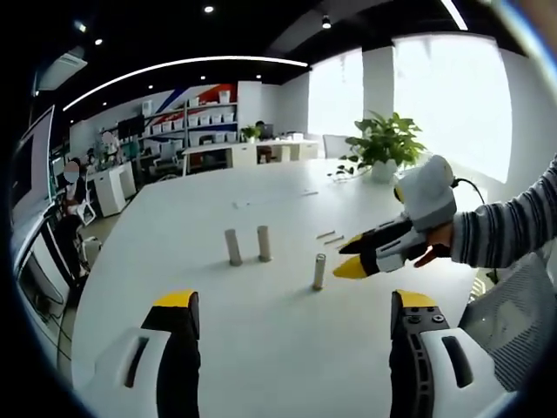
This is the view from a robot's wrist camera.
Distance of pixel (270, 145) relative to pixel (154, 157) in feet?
About 10.3 feet.

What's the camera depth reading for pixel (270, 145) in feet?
About 13.2 feet.

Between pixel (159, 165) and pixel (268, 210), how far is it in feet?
About 14.9 feet.

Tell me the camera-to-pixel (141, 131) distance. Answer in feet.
About 8.1 feet.

